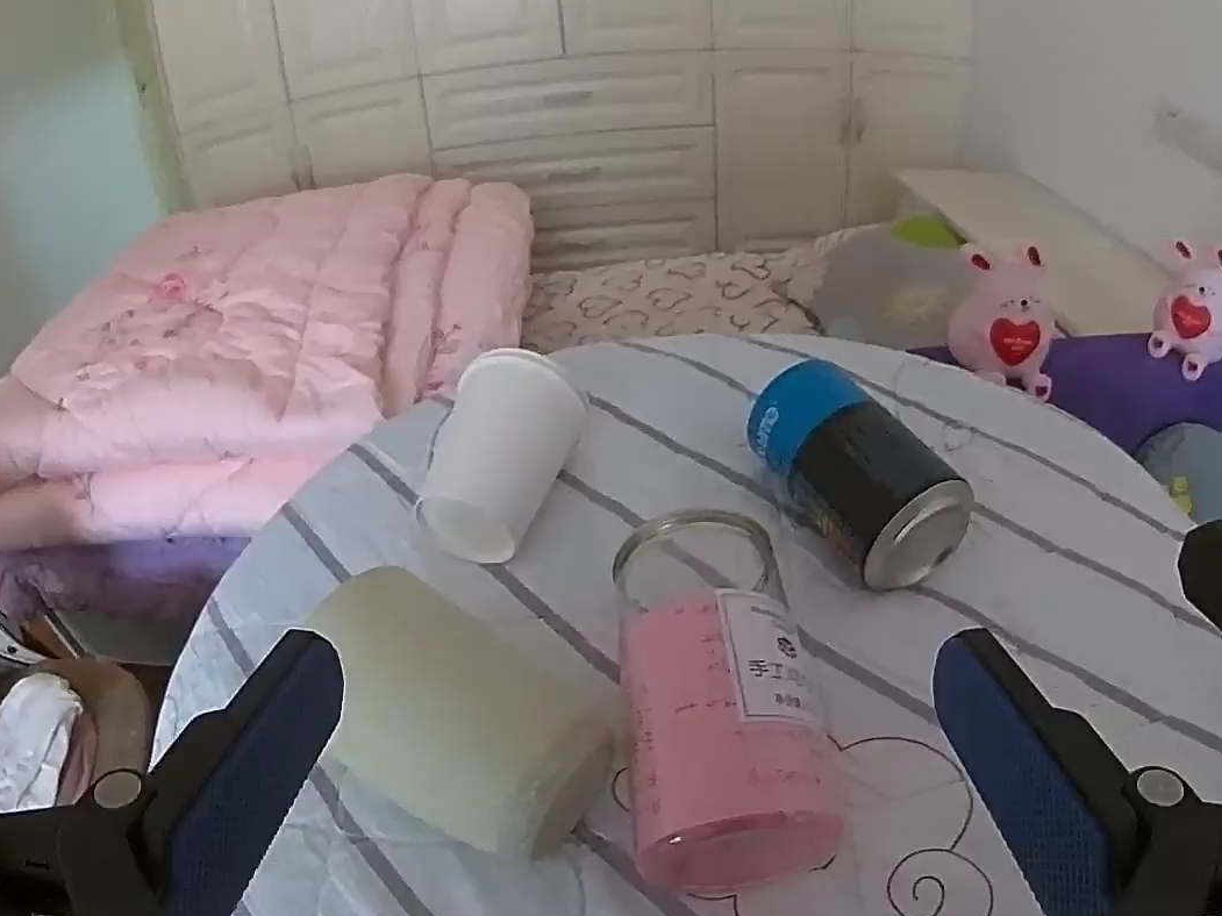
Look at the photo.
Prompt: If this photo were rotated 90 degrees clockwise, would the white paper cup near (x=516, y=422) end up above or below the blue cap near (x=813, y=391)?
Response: Above.

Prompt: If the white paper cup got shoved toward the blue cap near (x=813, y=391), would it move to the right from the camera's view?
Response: Yes.

